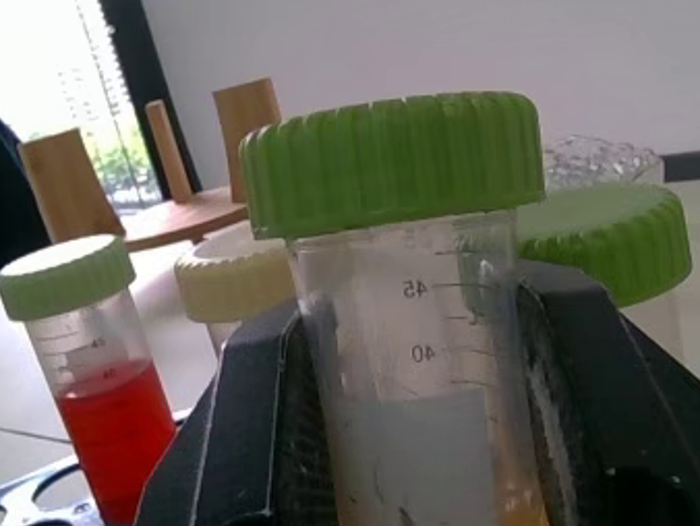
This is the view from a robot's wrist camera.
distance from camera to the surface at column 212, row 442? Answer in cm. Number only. 7.5
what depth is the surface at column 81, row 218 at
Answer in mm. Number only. 653
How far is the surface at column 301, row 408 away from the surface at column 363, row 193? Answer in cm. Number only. 2.4
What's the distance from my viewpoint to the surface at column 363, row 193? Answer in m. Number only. 0.083
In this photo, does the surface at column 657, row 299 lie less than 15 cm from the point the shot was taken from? yes
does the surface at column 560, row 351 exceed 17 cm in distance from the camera no
